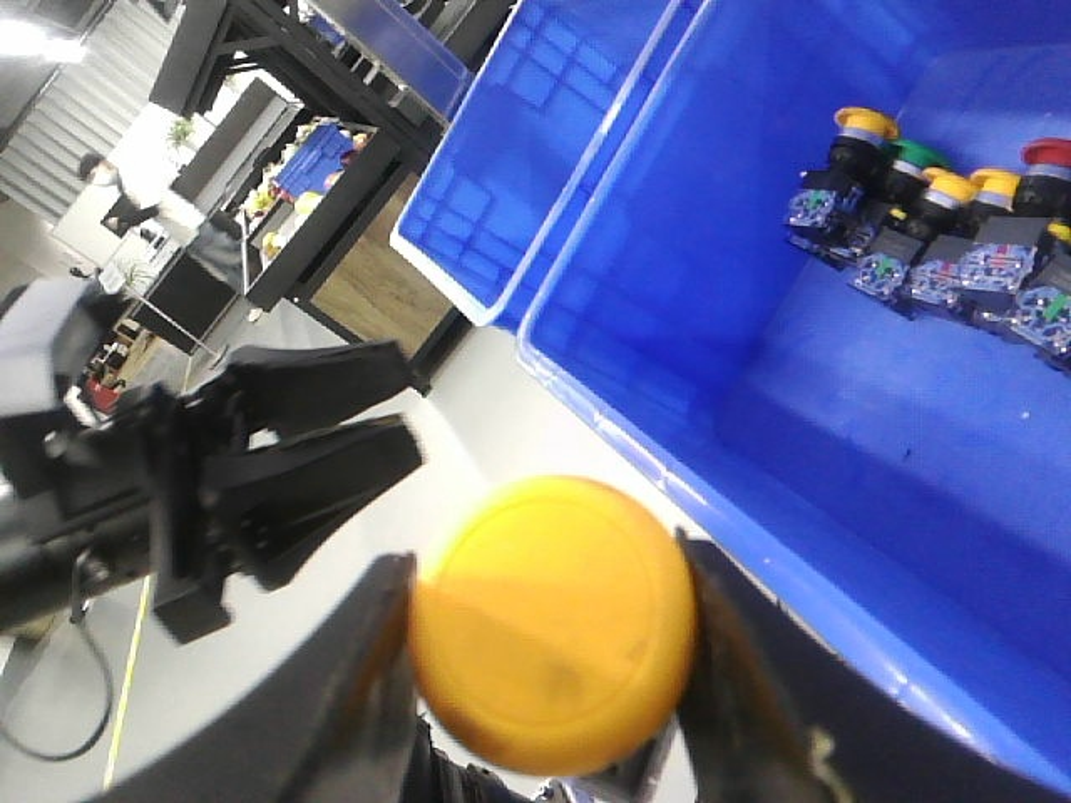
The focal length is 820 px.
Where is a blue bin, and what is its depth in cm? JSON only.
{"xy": [876, 459], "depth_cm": 45.8}
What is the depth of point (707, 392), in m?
0.57
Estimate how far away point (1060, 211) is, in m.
0.37
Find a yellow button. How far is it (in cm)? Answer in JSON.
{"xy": [553, 623], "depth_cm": 10.2}
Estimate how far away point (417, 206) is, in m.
0.98
